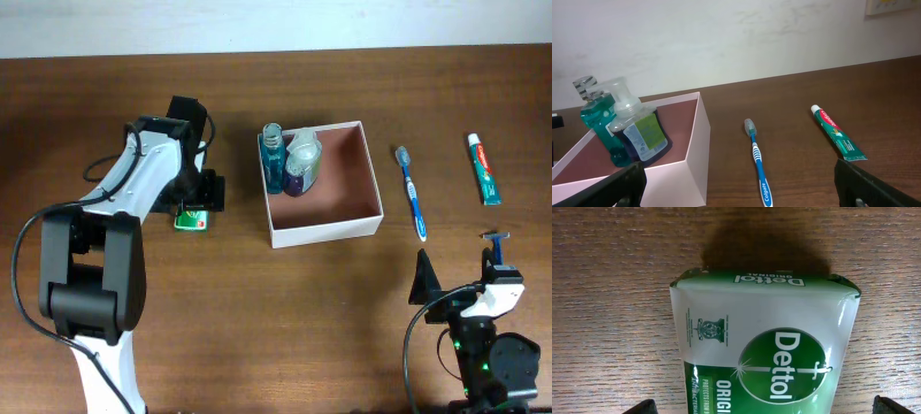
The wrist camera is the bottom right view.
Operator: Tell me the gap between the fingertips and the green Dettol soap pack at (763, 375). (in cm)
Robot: 2.3 centimetres
